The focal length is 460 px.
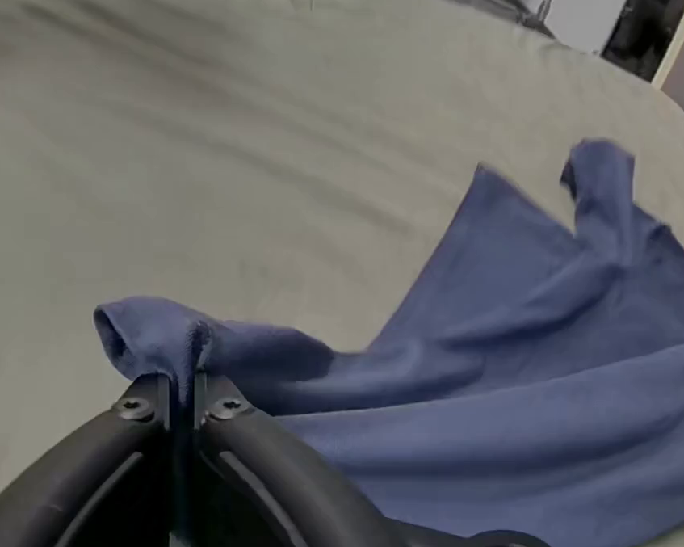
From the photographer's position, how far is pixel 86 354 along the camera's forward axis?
7.78 inches

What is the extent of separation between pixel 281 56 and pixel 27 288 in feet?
1.21

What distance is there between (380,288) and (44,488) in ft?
0.82

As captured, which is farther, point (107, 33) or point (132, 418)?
point (107, 33)

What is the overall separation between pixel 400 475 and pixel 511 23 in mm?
1036

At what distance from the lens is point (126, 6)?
438 mm

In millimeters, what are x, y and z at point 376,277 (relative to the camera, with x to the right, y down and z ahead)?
(23, 3, 302)

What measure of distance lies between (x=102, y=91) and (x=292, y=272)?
227mm

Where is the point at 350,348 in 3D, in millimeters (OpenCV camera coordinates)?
(6, 42, 261)

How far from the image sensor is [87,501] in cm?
6.3

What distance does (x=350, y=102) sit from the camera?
1.431ft

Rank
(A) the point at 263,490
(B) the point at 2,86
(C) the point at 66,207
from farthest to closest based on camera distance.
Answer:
(B) the point at 2,86 → (C) the point at 66,207 → (A) the point at 263,490

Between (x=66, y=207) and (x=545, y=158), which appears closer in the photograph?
(x=66, y=207)

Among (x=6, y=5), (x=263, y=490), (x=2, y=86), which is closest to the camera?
(x=263, y=490)

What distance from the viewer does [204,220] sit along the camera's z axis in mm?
278

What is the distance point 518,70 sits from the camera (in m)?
0.70

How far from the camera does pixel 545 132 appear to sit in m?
0.57

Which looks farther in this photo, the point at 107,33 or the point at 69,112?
the point at 107,33

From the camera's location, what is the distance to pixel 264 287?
264mm

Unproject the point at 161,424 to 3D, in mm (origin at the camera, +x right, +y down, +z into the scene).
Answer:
(-34, 32, 88)

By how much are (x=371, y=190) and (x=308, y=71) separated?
0.18 m

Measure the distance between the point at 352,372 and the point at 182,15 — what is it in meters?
0.45

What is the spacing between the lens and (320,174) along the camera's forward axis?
348 mm
